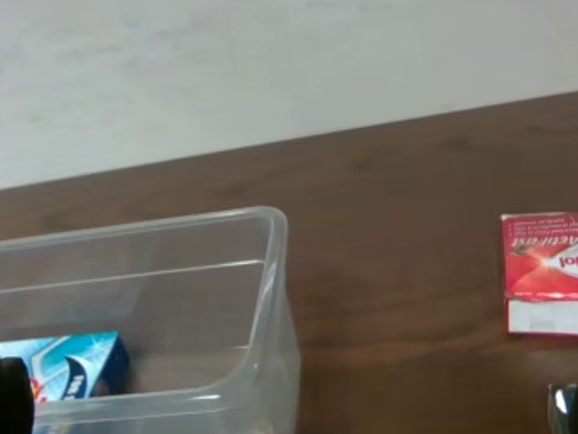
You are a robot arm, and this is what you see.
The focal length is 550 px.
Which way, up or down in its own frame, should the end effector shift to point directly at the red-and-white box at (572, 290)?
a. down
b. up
a

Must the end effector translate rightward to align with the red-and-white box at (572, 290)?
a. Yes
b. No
a

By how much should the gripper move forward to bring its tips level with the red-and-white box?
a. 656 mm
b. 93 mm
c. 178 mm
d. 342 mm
c

